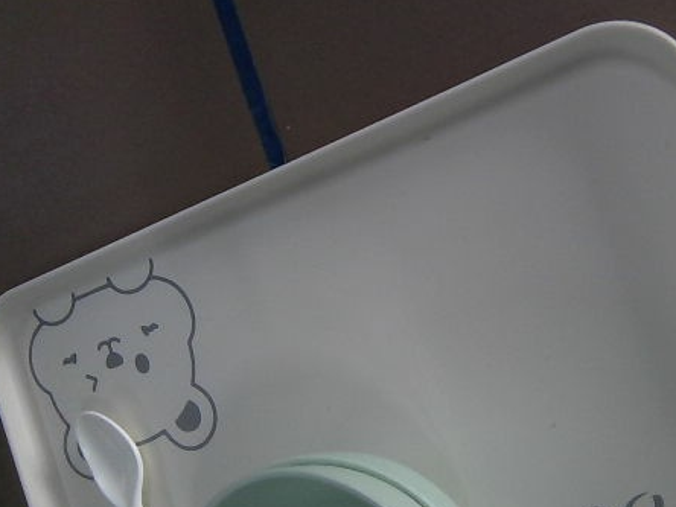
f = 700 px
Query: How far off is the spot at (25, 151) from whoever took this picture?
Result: 40.0 cm
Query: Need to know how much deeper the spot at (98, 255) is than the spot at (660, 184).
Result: 11.0 cm
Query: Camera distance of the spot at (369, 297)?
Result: 31.9 cm
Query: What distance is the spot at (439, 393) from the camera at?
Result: 30.6 cm
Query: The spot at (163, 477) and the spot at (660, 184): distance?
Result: 27.6 cm
